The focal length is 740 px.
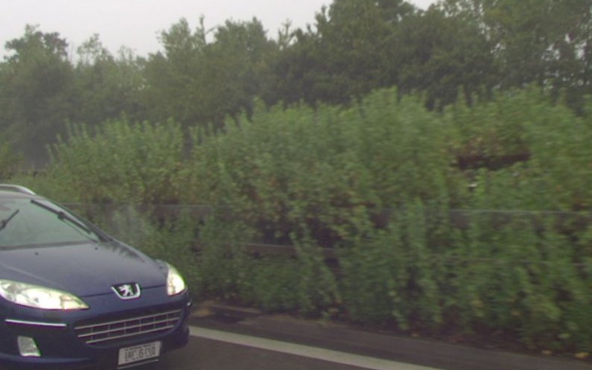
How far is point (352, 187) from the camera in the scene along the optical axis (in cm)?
795

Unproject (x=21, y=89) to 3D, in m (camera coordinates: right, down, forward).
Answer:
(-18.25, -6.16, 48.41)

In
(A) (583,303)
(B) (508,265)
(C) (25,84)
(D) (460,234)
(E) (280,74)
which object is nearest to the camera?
(A) (583,303)

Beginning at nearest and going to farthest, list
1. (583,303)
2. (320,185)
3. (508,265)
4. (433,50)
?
(583,303)
(508,265)
(320,185)
(433,50)

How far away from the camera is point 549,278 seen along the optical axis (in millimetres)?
6158

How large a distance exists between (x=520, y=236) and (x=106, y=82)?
47533 mm

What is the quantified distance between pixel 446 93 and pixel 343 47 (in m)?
7.45

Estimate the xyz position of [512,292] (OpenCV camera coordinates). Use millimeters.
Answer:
(1799, 874, 6296)

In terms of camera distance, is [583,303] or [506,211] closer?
[583,303]

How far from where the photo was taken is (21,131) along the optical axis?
160ft

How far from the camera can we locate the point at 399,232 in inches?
277

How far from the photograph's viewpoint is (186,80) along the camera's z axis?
3990 centimetres

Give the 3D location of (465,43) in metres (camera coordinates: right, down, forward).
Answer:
(6.90, -5.63, 30.60)

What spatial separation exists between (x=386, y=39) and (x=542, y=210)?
30676 mm

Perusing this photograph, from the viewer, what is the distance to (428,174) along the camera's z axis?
735 cm

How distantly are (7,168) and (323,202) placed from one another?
1101 centimetres

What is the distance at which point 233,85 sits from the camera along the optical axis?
39.5 metres

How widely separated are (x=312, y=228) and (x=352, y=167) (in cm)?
101

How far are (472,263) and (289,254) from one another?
2.11m

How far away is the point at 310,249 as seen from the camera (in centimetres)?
790

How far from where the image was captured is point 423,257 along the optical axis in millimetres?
6898

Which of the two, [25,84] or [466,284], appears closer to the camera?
[466,284]

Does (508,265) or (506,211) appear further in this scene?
(506,211)
